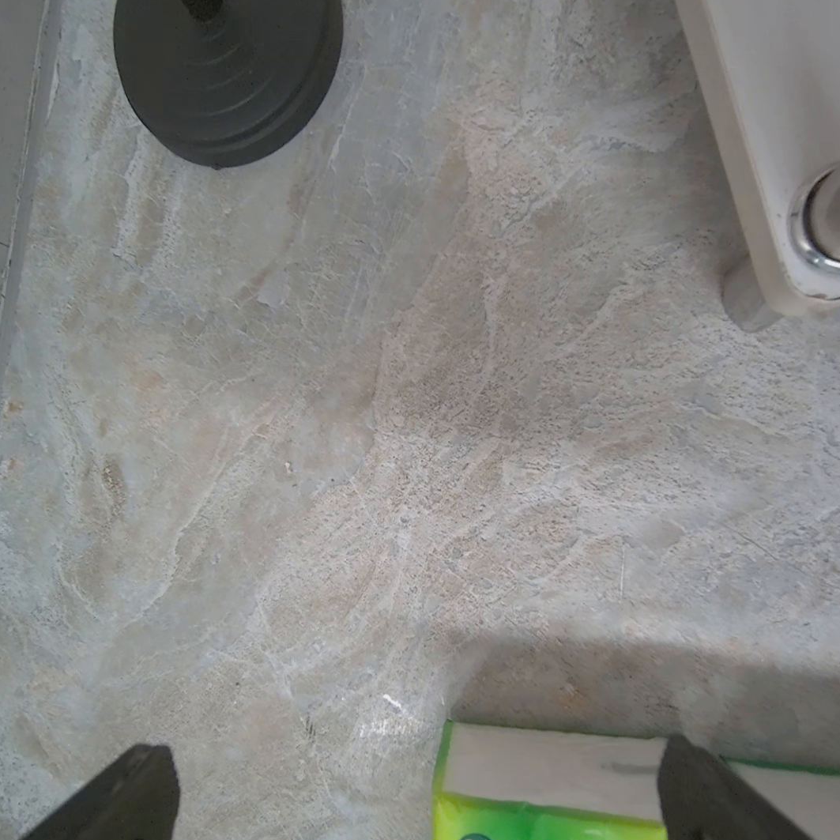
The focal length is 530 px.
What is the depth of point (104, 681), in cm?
26.6
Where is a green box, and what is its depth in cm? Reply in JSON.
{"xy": [544, 829], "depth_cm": 16.5}
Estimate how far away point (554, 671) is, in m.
0.226
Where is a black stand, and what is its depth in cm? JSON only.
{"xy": [229, 65], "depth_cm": 23.8}
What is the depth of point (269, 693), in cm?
24.9
